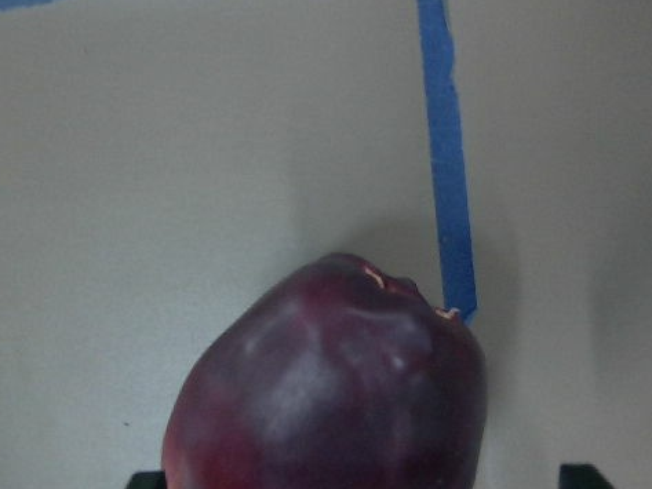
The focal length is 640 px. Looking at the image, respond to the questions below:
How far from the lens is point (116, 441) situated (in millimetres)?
213

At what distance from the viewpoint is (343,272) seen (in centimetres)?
17.1

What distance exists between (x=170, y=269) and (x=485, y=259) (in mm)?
99

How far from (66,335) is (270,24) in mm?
122

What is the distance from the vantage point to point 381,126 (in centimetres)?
19.5

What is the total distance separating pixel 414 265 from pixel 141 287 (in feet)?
0.291

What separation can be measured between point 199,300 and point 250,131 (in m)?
0.057

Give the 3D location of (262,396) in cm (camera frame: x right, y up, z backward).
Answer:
(-1.5, -3.7, -15.4)

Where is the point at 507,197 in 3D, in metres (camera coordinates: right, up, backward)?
(0.054, 0.014, -0.192)

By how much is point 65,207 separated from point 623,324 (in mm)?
178

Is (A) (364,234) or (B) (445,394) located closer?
(B) (445,394)

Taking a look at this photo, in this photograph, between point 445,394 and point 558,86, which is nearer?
point 445,394

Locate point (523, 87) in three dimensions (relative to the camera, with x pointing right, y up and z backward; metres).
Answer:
(0.058, 0.046, -0.189)

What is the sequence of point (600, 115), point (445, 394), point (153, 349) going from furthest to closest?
point (153, 349) > point (600, 115) > point (445, 394)

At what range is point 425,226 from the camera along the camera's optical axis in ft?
0.641

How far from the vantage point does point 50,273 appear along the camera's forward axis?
21.3 cm

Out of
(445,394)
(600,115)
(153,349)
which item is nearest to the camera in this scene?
(445,394)

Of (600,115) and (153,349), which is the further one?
(153,349)

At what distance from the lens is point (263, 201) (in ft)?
0.661

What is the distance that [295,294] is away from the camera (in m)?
0.165

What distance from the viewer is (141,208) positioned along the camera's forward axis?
0.207 meters

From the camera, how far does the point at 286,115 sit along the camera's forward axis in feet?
0.652

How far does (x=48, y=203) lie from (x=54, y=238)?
0.012 meters
